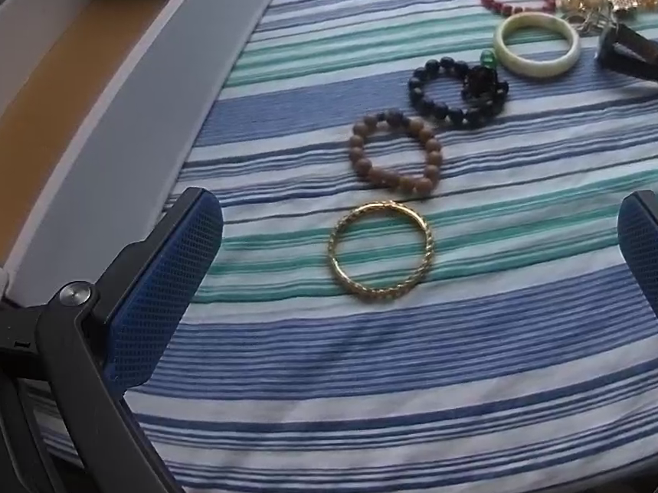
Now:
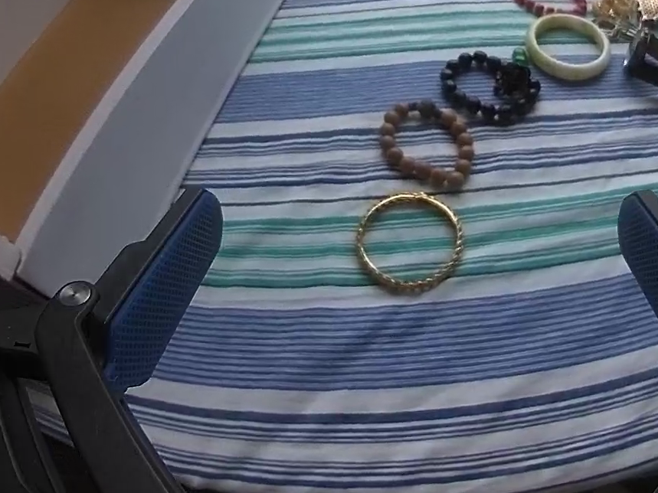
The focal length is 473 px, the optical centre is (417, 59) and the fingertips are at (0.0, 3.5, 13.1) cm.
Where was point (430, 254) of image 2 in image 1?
[401, 261]
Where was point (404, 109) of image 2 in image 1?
[372, 120]
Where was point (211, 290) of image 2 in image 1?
[194, 306]
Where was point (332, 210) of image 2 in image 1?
[304, 223]
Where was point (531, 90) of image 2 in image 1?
[498, 91]
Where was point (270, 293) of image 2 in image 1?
[248, 307]
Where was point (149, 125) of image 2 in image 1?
[126, 151]
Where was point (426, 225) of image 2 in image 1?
[396, 232]
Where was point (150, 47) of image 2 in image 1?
[120, 76]
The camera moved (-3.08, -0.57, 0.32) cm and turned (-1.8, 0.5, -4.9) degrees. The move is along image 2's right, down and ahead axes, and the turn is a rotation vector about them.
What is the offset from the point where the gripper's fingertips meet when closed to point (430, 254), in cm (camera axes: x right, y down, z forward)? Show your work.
Match in image 1: (401, 261)
Lens distortion: too large to triangulate
Estimated depth ≈ 28.0 cm
Right of the camera ≈ 0.8 cm
Down from the camera ≈ 12.3 cm
From the fingertips = (right, down, depth) - fingertips = (0.8, 12.3, 28.0) - (0.0, 3.5, 13.1) = (0.8, 8.8, 14.9) cm
Between the fingers? no
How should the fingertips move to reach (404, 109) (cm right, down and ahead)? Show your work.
Match in image 1: (372, 120)
Lens distortion: small
Corrected for the turn = (372, 120) rotated by (1.8, -0.5, 4.9) degrees = (364, 101)
Shift in x = 364 - 404 = -40 px
Pixels from centre = 364 - 417 = -53 px
Depth = (focal length × move right - pixels from centre × move ahead) / shift = (473 × (-3.08) - (-53) × 0.32) / (-40) = (-1456.84 - (-16.96)) / (-40) = -1439.88 / (-40) = 36.0 cm
Right of the camera = (x - centre x) × depth / focal length = (404 - 417) × 36.0 / 473 = -1.0 cm
Down from the camera = (y - centre y) × depth / focal length = (109 - 59) × 36.0 / 473 = 3.8 cm
From the fingertips = (right, down, depth) - fingertips = (-1.0, 3.8, 36.0) - (0.0, 3.5, 13.1) = (-1.0, 0.3, 22.9) cm
Between the fingers? no
